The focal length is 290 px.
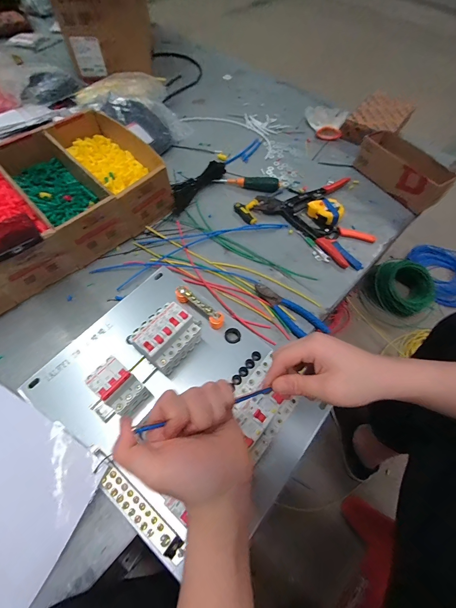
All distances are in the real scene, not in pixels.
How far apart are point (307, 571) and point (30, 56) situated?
1.99m

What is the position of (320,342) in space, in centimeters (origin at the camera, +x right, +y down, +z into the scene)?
(10.2, 4.3, 32.4)

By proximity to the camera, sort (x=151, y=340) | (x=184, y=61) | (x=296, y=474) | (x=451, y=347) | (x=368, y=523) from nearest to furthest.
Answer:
(x=151, y=340) → (x=451, y=347) → (x=368, y=523) → (x=296, y=474) → (x=184, y=61)

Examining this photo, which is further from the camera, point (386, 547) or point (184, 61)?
point (184, 61)

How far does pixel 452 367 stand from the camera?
0.33m

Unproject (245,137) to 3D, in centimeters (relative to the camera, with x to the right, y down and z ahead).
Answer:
(5.3, -50.8, 89.5)

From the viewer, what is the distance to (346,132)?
34.87 inches

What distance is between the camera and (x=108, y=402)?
40.9 cm

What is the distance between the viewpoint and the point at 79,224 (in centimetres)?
54.3

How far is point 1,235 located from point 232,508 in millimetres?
648

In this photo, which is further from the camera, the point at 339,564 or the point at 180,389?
the point at 339,564

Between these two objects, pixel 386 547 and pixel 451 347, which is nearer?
pixel 451 347

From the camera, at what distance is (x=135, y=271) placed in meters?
0.61

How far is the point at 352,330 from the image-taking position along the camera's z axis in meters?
1.01

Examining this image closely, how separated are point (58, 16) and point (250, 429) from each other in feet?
4.10

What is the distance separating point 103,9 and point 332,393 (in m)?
1.23

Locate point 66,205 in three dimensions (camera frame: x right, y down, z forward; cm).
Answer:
(-35.7, -21.7, 64.8)

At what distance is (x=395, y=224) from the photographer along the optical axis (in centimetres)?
73.8

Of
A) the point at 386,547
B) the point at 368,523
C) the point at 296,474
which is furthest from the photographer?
the point at 296,474

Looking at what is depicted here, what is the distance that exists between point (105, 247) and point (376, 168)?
28.09 inches

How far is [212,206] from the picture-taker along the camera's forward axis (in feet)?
2.37

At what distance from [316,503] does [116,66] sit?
1.49 meters

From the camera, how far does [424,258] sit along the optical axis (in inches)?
49.71
